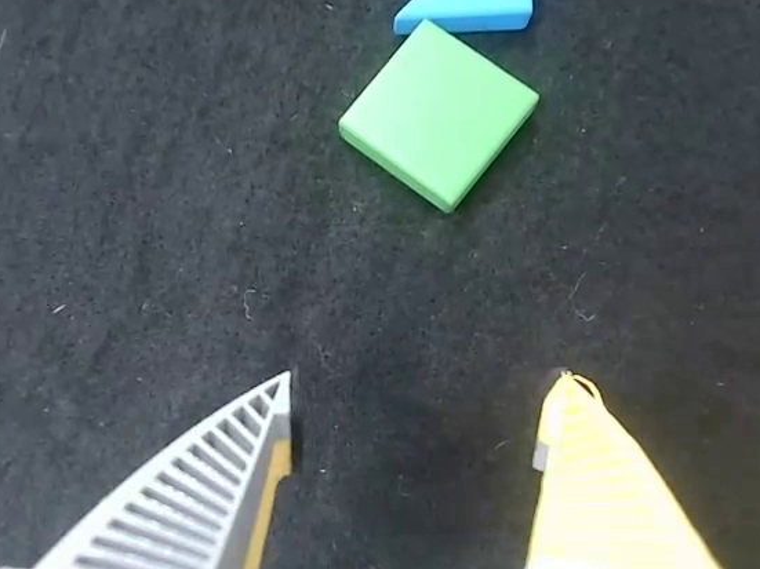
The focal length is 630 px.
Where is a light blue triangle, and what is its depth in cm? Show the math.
Position in the image: (469, 6)
Edges: (406, 5), (533, 0)
Apparent size = √((533 − 406)² + (5 − 0)²) = 127 px
Real size ≈ 3.2 cm
Depth = focal length × real size ÷ apparent size = 630 × 3.2 ÷ 127 = 15.9 cm
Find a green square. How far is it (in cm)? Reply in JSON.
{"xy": [439, 110], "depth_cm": 15.4}
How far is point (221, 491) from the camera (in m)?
0.099
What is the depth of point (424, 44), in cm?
15.7
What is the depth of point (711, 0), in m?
0.161
